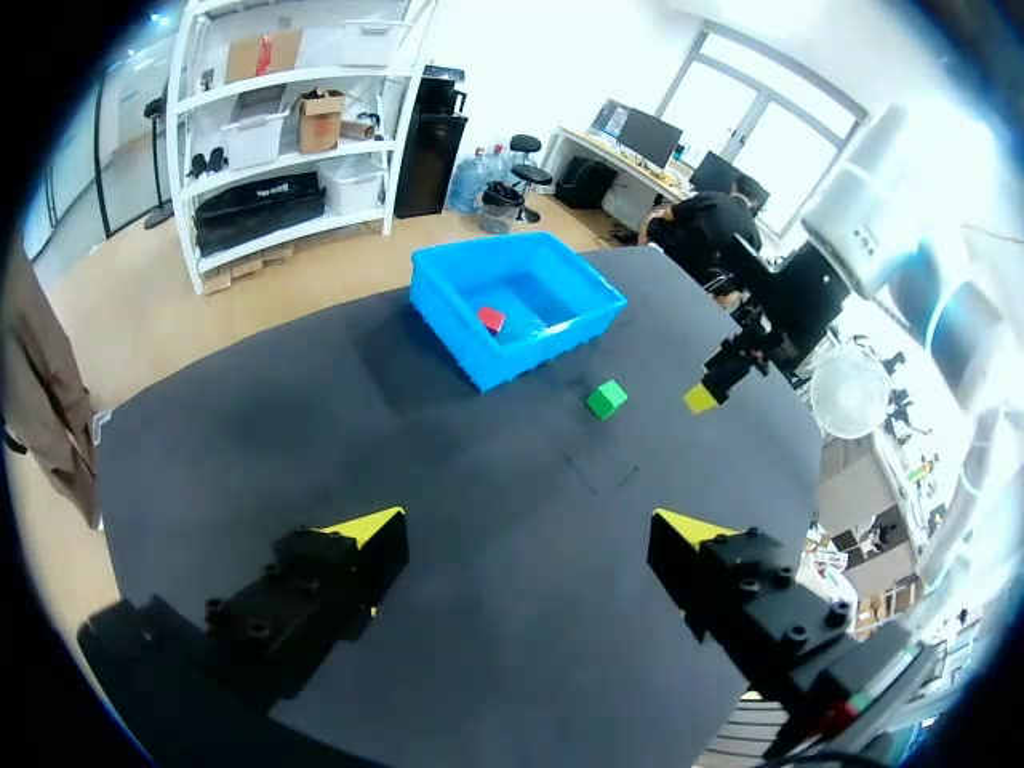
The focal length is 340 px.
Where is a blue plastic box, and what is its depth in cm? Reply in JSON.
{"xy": [556, 300], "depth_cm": 47.9}
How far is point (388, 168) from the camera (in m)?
1.373
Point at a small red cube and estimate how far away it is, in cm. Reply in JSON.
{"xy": [496, 316], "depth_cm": 36.6}
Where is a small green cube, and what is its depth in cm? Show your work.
Pixel: (610, 396)
Edges: (593, 412), (620, 385)
Span in pixels = sqrt((620 - 593)^2 + (412 - 385)^2) = 38 px
Actual span ≈ 4.4 cm
Depth = focal length * actual span / span in pixels = 340 * 4.4 / 38 = 39.4 cm
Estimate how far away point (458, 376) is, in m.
0.348
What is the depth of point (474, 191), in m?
1.881
